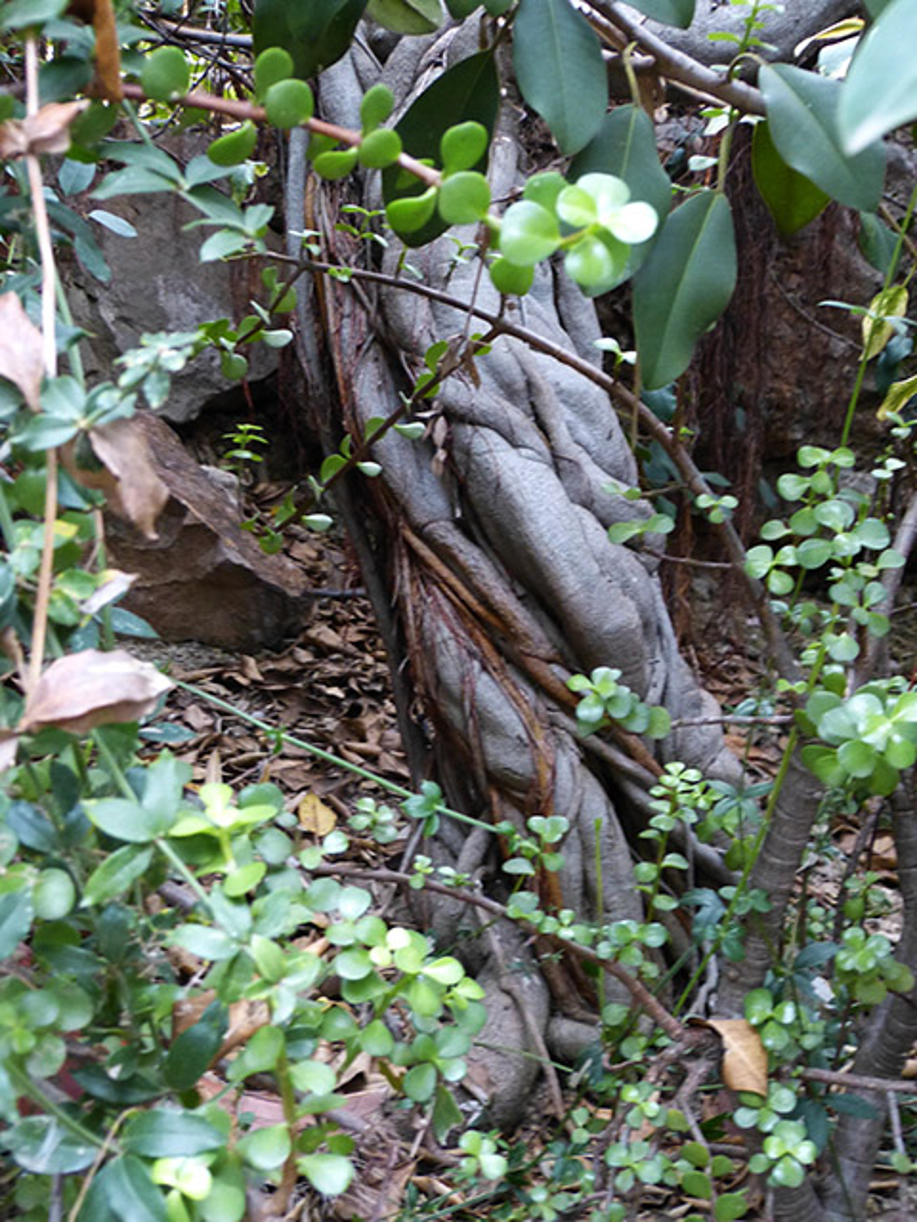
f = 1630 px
Query: 0.52 meters: is the tree trunk seen at column 511, row 562 wider than that? Yes or no?
Result: No.
Query: 0.09 meters: is the large green leaf seen at column 682, row 285 wider than that? Yes or no?
Result: No.
Query: Quick one: depth of the tree trunk seen at column 511, row 562?
Result: 1.44 meters.
Query: Which of the boulder seen at column 205, row 562 and the brown branch seen at column 623, row 407 is at the front, depth-wise?
Result: The brown branch.
